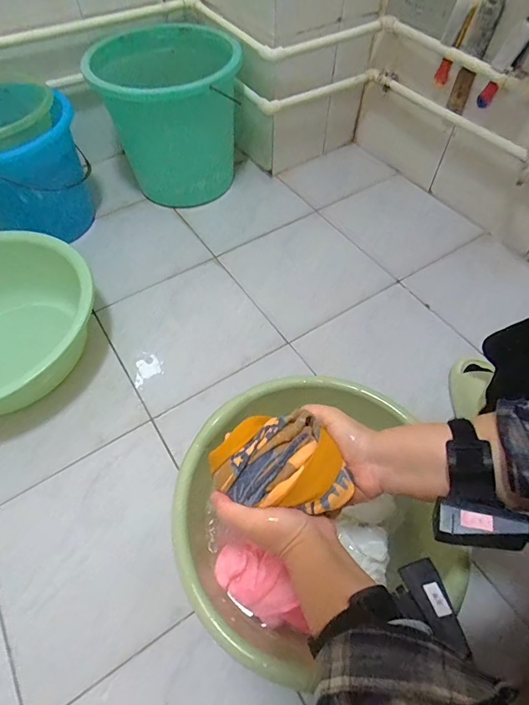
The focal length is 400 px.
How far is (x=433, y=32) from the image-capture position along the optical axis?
0.933m

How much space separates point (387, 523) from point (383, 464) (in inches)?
8.45

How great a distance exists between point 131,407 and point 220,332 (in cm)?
23.3

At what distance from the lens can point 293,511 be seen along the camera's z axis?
0.369 metres

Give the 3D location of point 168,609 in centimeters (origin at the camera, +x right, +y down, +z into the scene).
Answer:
(-13.9, 37.2, 57.1)

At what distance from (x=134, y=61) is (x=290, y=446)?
3.979ft

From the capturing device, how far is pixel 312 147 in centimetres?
119.1

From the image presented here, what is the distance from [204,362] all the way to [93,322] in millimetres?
274

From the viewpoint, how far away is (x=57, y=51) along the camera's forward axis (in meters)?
0.995

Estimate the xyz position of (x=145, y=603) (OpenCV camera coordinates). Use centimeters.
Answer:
(-17.3, 36.3, 57.3)

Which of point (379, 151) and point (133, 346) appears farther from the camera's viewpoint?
point (379, 151)

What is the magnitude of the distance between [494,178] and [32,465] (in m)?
1.149

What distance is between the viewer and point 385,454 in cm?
37.7

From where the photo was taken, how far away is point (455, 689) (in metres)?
0.240

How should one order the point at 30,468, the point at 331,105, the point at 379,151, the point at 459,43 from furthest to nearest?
the point at 379,151
the point at 331,105
the point at 459,43
the point at 30,468

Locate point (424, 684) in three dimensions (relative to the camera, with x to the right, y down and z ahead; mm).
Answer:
(98, 204, 243)

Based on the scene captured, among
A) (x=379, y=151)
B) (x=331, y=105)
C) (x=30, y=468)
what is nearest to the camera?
(x=30, y=468)

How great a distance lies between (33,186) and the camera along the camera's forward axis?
2.823 feet

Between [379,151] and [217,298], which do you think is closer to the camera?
[217,298]

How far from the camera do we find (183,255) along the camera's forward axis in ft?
3.109

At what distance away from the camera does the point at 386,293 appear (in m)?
0.896

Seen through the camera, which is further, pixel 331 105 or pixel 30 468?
pixel 331 105

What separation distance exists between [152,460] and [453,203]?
0.968 meters
